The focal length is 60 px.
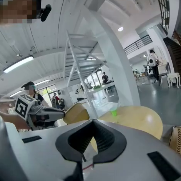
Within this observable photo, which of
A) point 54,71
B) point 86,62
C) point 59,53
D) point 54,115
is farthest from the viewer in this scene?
point 54,71

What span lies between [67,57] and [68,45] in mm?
336

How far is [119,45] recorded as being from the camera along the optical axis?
2.151ft

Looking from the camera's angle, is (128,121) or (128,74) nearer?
(128,121)

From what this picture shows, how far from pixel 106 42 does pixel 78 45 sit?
0.507 metres

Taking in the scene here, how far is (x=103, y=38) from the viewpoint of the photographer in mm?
668

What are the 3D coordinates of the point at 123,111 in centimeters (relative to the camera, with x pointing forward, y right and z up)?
(58.7, 37.6, -24.3)

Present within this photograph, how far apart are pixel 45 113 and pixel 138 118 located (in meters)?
0.625

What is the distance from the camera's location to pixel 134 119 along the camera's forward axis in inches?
15.50

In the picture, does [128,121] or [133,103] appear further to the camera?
[133,103]

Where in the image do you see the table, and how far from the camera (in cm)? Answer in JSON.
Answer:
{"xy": [142, 120], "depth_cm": 33.2}

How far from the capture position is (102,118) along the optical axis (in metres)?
0.649

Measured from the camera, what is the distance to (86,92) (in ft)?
2.188

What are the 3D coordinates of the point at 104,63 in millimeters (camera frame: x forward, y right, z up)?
(841, 220, 424)

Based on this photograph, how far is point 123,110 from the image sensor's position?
0.605 metres

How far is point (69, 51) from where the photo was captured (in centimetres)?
90.6

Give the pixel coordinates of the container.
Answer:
[75, 113]

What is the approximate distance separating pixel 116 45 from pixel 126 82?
1.760 feet

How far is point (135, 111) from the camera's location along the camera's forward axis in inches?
19.14
